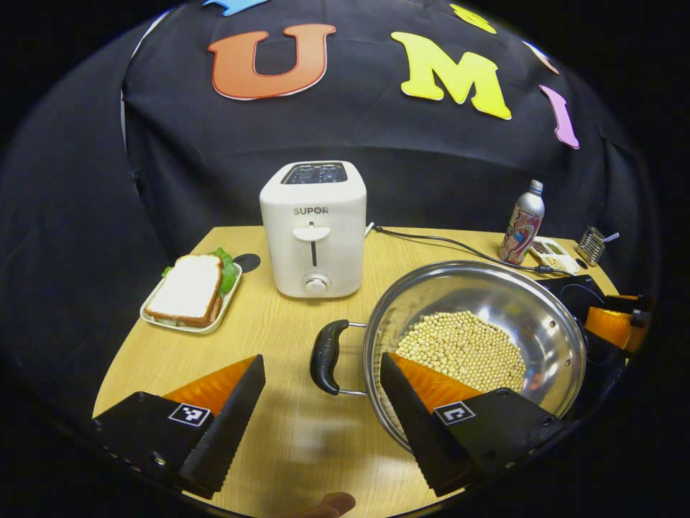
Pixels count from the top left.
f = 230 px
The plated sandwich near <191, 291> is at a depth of 24.5 centimetres.
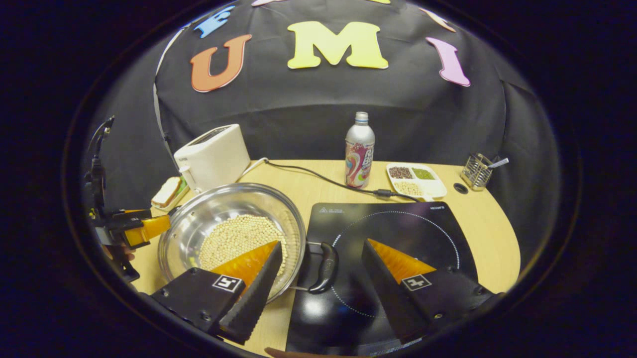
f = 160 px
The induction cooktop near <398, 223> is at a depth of 23.9 centimetres.
